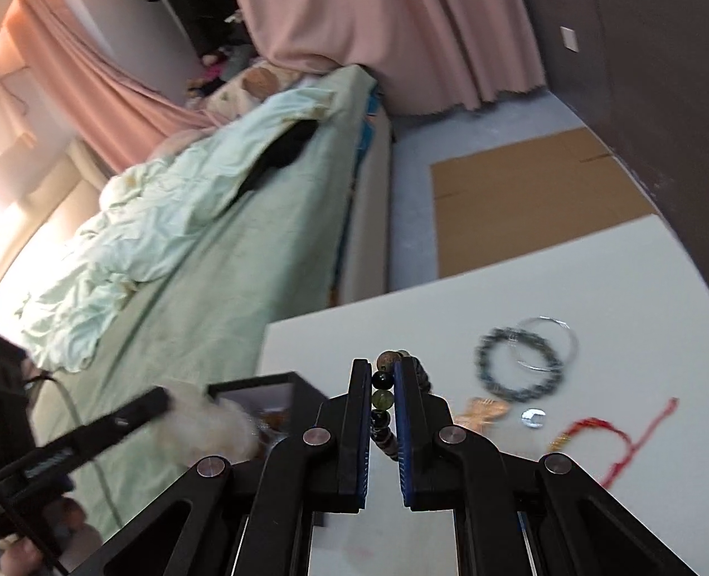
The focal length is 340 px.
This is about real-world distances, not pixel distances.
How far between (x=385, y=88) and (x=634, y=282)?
4.716ft

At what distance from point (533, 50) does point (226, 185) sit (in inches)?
54.65

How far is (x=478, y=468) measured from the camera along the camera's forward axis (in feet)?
0.210

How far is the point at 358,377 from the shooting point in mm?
106

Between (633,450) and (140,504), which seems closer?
(633,450)

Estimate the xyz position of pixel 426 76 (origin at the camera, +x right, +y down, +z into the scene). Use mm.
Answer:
(305, -942, 1292)

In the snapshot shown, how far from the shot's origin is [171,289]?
615mm

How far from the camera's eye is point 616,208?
733 millimetres

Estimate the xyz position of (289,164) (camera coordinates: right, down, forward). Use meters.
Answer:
(-0.152, -0.280, 0.736)

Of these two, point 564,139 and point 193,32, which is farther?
point 193,32

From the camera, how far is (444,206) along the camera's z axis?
108.6 centimetres

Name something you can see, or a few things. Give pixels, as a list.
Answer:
- small silver ring [534,417]
- silver bangle [543,348]
- red cord bracelet [615,434]
- grey bead bracelet [520,361]

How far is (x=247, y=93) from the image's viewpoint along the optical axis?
4.952 ft

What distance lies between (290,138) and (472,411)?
0.702 meters

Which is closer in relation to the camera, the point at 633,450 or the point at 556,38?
the point at 633,450

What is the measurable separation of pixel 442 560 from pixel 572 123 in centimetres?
145.3

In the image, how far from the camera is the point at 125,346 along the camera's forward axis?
22.20 inches

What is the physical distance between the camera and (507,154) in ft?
3.622
